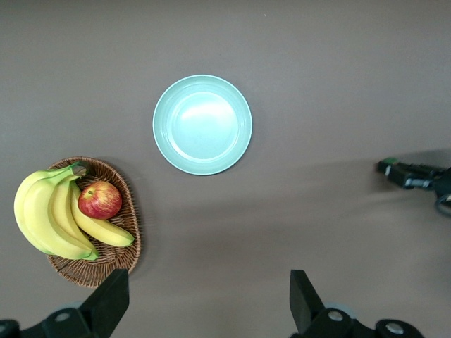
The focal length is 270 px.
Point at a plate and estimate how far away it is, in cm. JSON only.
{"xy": [202, 117], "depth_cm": 56.0}
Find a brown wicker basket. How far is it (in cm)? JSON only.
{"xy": [88, 274], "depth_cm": 59.2}
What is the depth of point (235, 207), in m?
0.585
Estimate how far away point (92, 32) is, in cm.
54.9
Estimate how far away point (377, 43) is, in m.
0.542
